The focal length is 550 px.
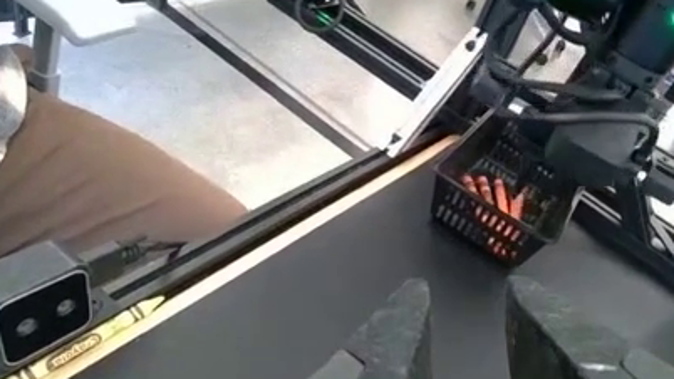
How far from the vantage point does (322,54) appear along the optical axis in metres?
2.37

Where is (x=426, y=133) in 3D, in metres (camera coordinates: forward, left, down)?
(0.555, -0.093, -0.058)

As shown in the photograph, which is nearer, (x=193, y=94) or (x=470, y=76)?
(x=470, y=76)

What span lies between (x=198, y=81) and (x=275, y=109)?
0.909ft

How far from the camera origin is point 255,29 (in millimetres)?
2366

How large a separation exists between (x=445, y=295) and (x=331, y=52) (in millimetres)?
2114

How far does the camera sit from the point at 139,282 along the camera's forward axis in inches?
13.37

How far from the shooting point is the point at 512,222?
40.5 cm

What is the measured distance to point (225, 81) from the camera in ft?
6.62

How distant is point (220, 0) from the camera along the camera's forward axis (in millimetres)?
2471

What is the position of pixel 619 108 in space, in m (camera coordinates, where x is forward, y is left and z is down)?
(0.361, -0.198, -0.058)

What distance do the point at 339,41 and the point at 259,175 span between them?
1.06m

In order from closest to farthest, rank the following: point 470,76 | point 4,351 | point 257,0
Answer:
point 4,351
point 470,76
point 257,0

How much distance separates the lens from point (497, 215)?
41.1cm

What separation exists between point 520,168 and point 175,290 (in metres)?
0.31

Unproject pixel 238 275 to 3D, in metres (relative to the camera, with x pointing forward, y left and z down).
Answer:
(0.367, 0.063, 0.057)

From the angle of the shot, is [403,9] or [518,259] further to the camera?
[403,9]

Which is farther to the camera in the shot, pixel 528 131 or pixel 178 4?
pixel 178 4

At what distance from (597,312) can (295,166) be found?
4.514ft

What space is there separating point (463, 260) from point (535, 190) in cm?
10.7

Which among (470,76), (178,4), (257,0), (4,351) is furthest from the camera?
(257,0)

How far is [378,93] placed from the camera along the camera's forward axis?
2.24 meters

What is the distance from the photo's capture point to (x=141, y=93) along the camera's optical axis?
1.84 meters
